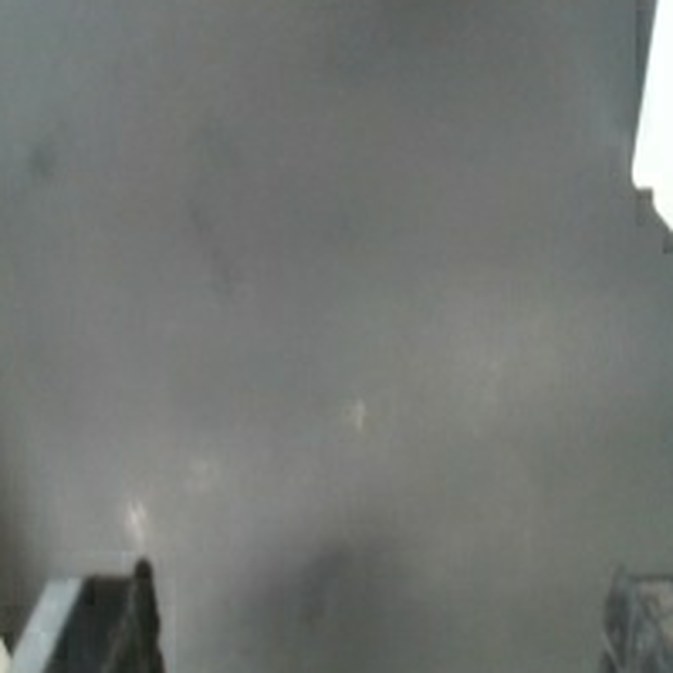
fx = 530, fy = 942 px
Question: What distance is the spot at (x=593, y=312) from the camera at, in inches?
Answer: 5.6 in

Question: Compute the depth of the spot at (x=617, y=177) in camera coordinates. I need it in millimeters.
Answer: 132 mm

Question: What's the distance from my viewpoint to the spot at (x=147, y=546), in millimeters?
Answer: 160 mm

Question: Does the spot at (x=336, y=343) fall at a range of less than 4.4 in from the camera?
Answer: No

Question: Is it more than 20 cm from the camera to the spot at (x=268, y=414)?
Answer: No

